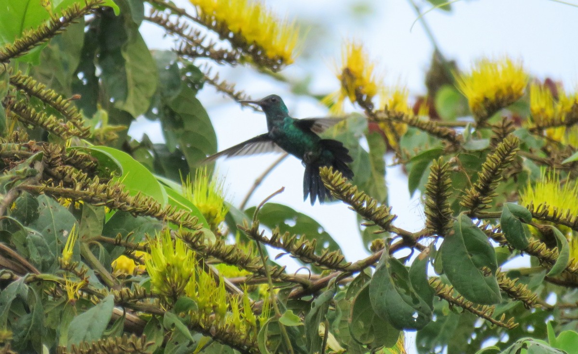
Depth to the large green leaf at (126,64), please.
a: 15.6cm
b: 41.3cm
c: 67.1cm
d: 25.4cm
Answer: c
